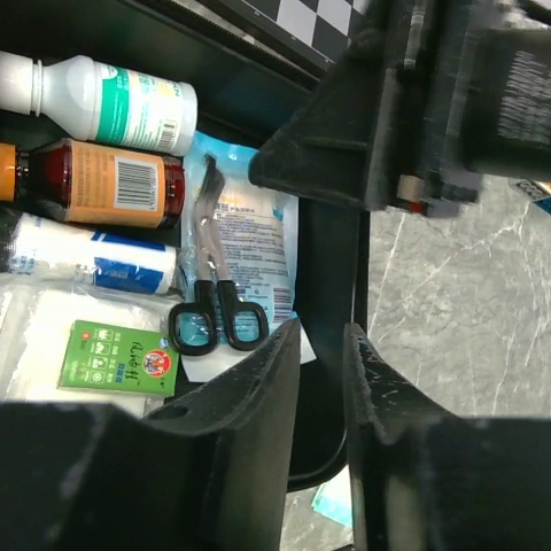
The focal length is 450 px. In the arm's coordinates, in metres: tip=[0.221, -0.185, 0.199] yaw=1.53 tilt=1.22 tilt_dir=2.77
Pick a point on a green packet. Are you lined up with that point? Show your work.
Green packet: pixel (109, 358)
Where the gripper would land if lowered straight down: (159, 347)
Offset right in the image: about -0.026 m
Offset up in the image: about -0.007 m
Image right, in the arm's axes = (cos(yaw), sin(yaw)) = (cos(1.53), sin(1.53)) = (0.041, 0.999)
Image up, in the arm's axes = (-sin(yaw), cos(yaw)) = (-0.999, 0.041)
Move = offset right * image right + offset up * image up = -0.026 * (0.041, 0.999) + (-0.007) * (-0.999, 0.041) = (0.006, -0.026) m
New position = tip + move = (0.221, -0.185) + (0.006, -0.026) = (0.227, -0.211) m
Length of the move = sqrt(0.006^2 + (-0.026)^2) = 0.027 m
Lined up (within 0.02 m)? 0.027 >= 0.02, so no
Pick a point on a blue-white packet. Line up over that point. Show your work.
Blue-white packet: pixel (255, 217)
Where the gripper would land if lowered straight down: (159, 347)
Offset right in the image: about 0.065 m
Offset up in the image: about 0.098 m
Image right, in the arm's axes = (cos(yaw), sin(yaw)) = (cos(1.53), sin(1.53)) = (0.041, 0.999)
Image up, in the arm's axes = (-sin(yaw), cos(yaw)) = (-0.999, 0.041)
Move = offset right * image right + offset up * image up = 0.065 * (0.041, 0.999) + 0.098 * (-0.999, 0.041) = (-0.095, 0.069) m
New position = tip + move = (0.221, -0.185) + (-0.095, 0.069) = (0.126, -0.116) m
Length of the move = sqrt((-0.095)^2 + 0.069^2) = 0.117 m
Lined up before the move (within 0.02 m)? 0.117 >= 0.02, so no
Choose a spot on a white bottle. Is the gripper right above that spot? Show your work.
White bottle: pixel (100, 102)
Where the gripper would land if lowered straight down: (159, 347)
Offset right in the image: about -0.049 m
Offset up in the image: about 0.129 m
Image right, in the arm's axes = (cos(yaw), sin(yaw)) = (cos(1.53), sin(1.53)) = (0.041, 0.999)
Image up, in the arm's axes = (-sin(yaw), cos(yaw)) = (-0.999, 0.041)
Move = offset right * image right + offset up * image up = -0.049 * (0.041, 0.999) + 0.129 * (-0.999, 0.041) = (-0.131, -0.044) m
New position = tip + move = (0.221, -0.185) + (-0.131, -0.044) = (0.090, -0.229) m
Length of the move = sqrt((-0.131)^2 + (-0.044)^2) = 0.138 m
Lined up (within 0.02 m)? 0.138 >= 0.02, so no
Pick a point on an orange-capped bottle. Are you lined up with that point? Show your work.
Orange-capped bottle: pixel (69, 180)
Where the gripper would land if lowered straight down: (159, 347)
Offset right in the image: about -0.058 m
Offset up in the image: about 0.082 m
Image right, in the arm's axes = (cos(yaw), sin(yaw)) = (cos(1.53), sin(1.53)) = (0.041, 0.999)
Image up, in the arm's axes = (-sin(yaw), cos(yaw)) = (-0.999, 0.041)
Move = offset right * image right + offset up * image up = -0.058 * (0.041, 0.999) + 0.082 * (-0.999, 0.041) = (-0.084, -0.055) m
New position = tip + move = (0.221, -0.185) + (-0.084, -0.055) = (0.137, -0.240) m
Length of the move = sqrt((-0.084)^2 + (-0.055)^2) = 0.100 m
Lined up (within 0.02 m)? 0.100 >= 0.02, so no
